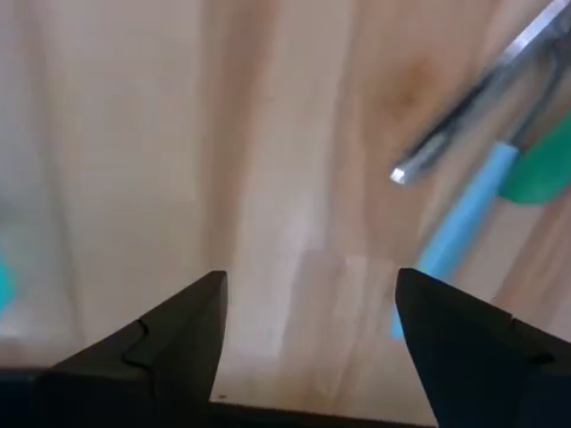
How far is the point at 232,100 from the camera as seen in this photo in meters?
0.129

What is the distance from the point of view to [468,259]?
0.161m

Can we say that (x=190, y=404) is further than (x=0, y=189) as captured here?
No

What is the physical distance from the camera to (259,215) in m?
0.152

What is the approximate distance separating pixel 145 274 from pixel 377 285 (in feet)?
0.335

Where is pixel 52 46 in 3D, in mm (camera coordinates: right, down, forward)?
(-75, -54, 121)

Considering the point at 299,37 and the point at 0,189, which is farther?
the point at 0,189

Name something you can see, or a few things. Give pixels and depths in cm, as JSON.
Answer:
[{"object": "cutlery handles", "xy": [465, 220], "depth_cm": 14.6}]

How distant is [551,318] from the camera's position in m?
0.177

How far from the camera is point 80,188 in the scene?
0.483 feet

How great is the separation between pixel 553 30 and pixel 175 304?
132 mm

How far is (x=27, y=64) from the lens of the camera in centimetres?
12.4

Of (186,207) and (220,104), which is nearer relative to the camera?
(220,104)

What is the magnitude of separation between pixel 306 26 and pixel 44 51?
84mm

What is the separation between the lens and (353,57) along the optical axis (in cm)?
12.2

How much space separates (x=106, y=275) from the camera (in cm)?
16.9

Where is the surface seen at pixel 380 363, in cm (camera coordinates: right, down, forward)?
(4.8, 7.6, 19.5)

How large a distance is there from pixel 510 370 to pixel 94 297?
17.0 cm
